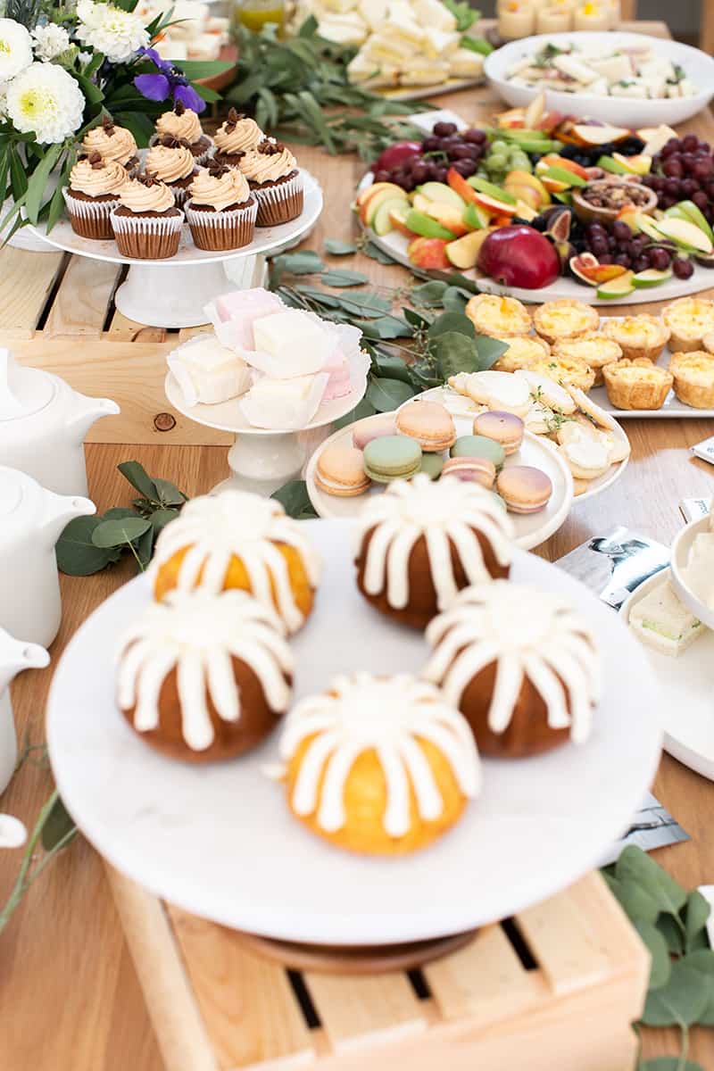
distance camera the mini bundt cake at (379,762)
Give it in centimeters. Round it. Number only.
87
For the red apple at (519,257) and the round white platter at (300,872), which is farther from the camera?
red apple
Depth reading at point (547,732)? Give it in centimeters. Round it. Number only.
91
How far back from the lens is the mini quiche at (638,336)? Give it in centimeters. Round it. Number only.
151
